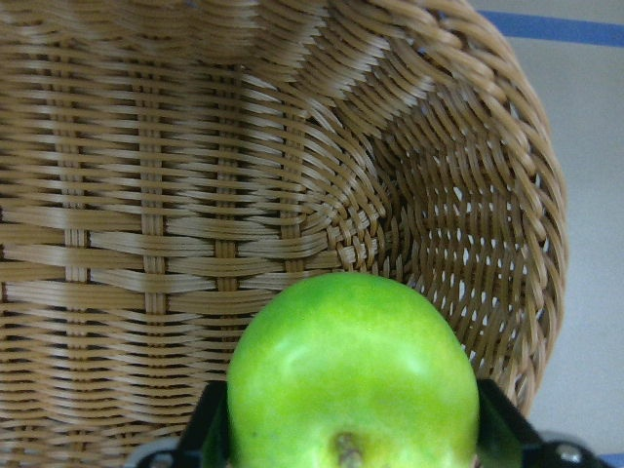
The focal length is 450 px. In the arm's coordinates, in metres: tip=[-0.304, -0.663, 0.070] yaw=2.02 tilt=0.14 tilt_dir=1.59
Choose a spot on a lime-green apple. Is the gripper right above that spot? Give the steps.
Lime-green apple: at (349, 374)
Where the gripper would land: (347, 397)
Gap right in the image ≈ -0.003 m
Gap up in the image ≈ 0.019 m
Image right, in the arm's axes = (cos(yaw), sin(yaw)) = (cos(2.02), sin(2.02)) = (-0.434, 0.901)
Image up, in the arm's axes = (-sin(yaw), cos(yaw)) = (-0.901, -0.434)
Move = gap right * image right + gap up * image up = -0.003 * (-0.434, 0.901) + 0.019 * (-0.901, -0.434) = (-0.016, -0.011) m
New position = tip + move = (-0.304, -0.663) + (-0.016, -0.011) = (-0.320, -0.674) m
Length of the move = sqrt((-0.016)^2 + (-0.011)^2) = 0.019 m
Lined up (within 0.02 m)? 0.019 < 0.02, so yes
